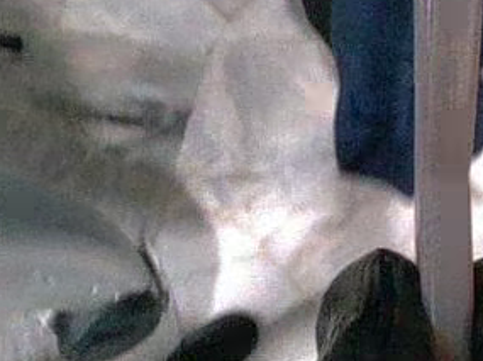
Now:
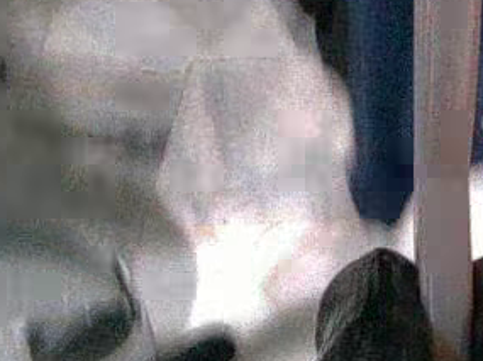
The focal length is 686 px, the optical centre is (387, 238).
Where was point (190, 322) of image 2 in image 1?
[213, 308]
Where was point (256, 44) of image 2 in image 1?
[278, 24]
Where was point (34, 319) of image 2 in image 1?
[63, 307]
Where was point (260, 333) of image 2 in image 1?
[282, 319]
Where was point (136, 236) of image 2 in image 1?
[159, 220]
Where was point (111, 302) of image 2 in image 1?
[139, 289]
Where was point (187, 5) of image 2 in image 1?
out of view
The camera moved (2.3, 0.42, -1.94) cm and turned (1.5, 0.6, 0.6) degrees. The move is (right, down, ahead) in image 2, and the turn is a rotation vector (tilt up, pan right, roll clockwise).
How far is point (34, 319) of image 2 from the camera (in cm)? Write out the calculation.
Same point in image 1: (63, 307)
Lens distortion: small
Without the rotation = (63, 307) rotated by (-1.5, -0.6, -0.6) degrees = (54, 329)
Shift in x = 54 − 34 = 20 px
Pixels from centre = 54 − 387 = -333 px
Depth = (focal length × move right − pixels from centre × move ahead) ÷ shift = (686 × 2.3 − (-333) × (-1.94)) ÷ 20 = (1577.8 − 646.02) ÷ 20 = 931.78 ÷ 20 = 46.6 cm
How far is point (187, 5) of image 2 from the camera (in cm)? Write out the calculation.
Same point in image 1: out of view, so can't triangulate
Depth ≈ 105.1 cm
